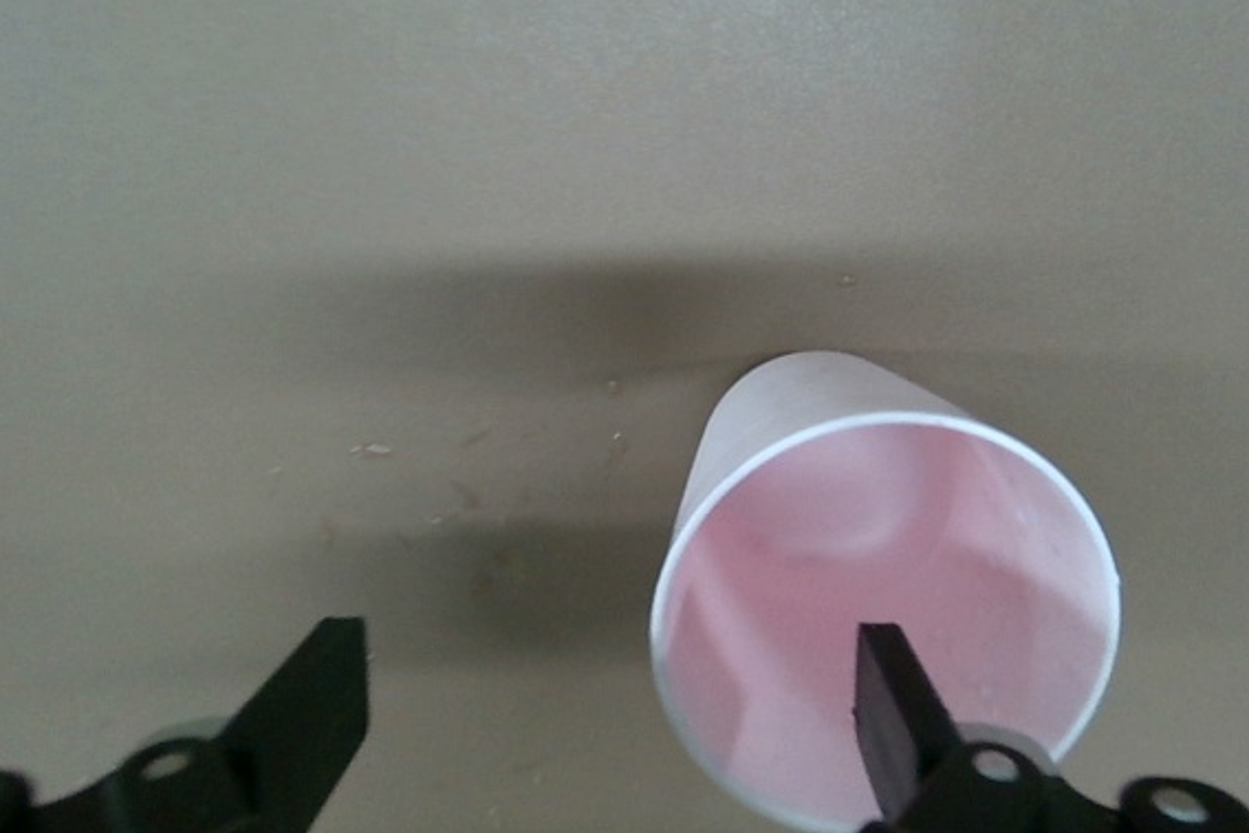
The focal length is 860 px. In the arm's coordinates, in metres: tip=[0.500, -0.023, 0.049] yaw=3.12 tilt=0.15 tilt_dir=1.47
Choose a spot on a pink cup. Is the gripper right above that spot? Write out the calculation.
Pink cup: at (849, 499)
Where the gripper would land: (629, 511)
Offset right in the image ≈ 0.056 m
Offset up in the image ≈ 0.002 m
Image right, in the arm's axes = (cos(yaw), sin(yaw)) = (cos(3.12), sin(3.12)) = (-1.000, 0.022)
Image up, in the arm's axes = (-sin(yaw), cos(yaw)) = (-0.022, -1.000)
Move = offset right × image right + offset up × image up = 0.056 × (-1.000, 0.022) + 0.002 × (-0.022, -1.000) = (-0.056, -0.001) m
New position = tip + move = (0.500, -0.023) + (-0.056, -0.001) = (0.444, -0.024) m
Length of the move = √((-0.056)² + (-0.001)²) = 0.056 m
Lined up (within 0.02 m)? 0.056 ≥ 0.02, so no
